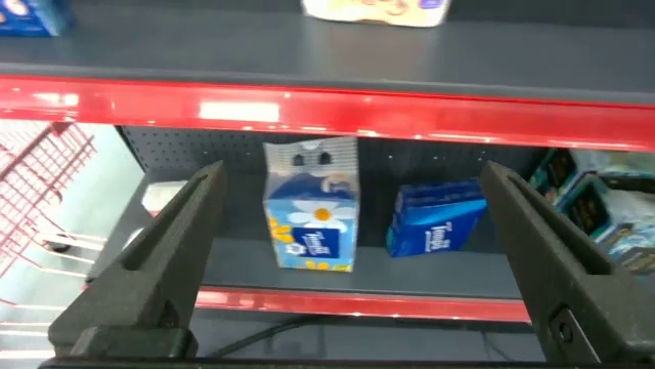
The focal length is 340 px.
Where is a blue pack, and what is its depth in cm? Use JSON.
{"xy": [435, 221], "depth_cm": 59.5}
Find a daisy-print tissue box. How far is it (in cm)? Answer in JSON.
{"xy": [313, 210], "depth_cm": 51.6}
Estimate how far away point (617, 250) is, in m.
0.544
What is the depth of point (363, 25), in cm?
38.3
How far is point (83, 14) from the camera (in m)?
0.403
